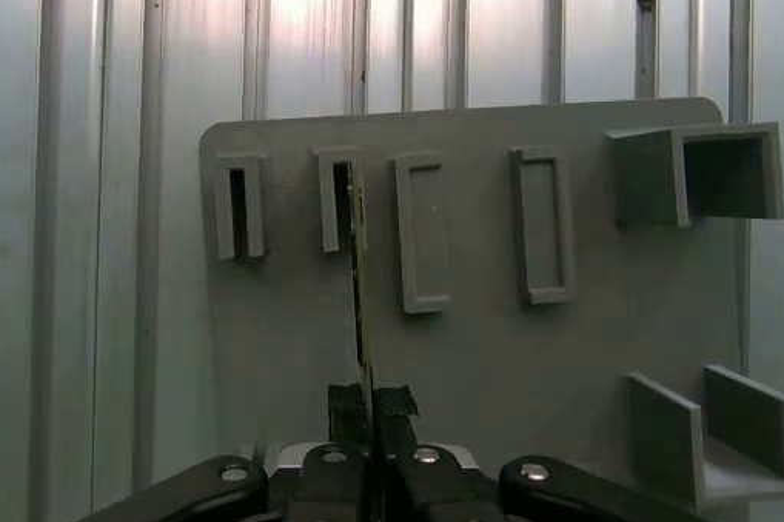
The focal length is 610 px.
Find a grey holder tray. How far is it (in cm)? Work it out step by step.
Pixel: (549, 261)
Edge pixels: (213, 328), (737, 300)
Span in the image = √((737 − 213)² + (328 − 300)²) = 525 px
Actual span ≈ 20.7 cm
Depth = focal length × actual span / span in the image = 610 × 20.7 / 525 = 24.1 cm
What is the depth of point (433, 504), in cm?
9.6
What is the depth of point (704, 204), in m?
0.234
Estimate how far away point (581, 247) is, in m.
0.237
